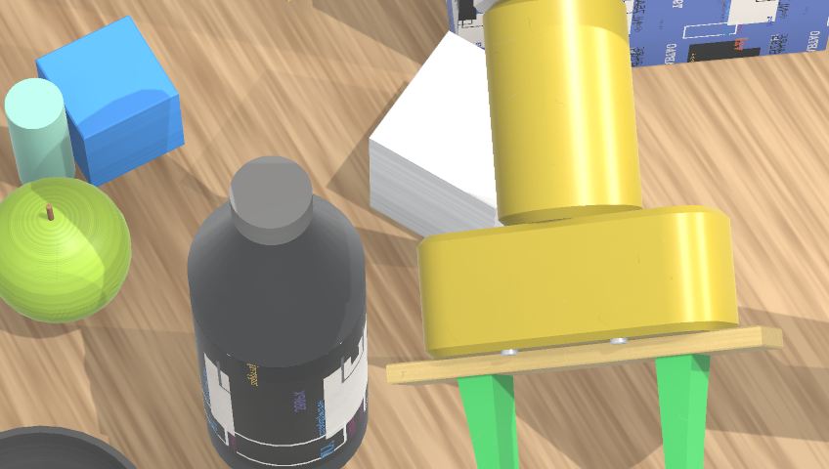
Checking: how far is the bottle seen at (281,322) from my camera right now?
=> 1.21 m.
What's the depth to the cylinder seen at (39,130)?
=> 1.34 m.
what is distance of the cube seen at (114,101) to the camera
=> 1.36 m.
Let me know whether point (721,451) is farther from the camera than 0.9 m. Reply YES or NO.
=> YES.
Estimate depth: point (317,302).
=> 1.21 m.
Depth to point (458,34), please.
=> 1.38 m.
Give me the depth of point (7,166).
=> 1.40 m.
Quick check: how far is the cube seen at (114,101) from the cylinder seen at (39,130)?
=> 0.04 m.
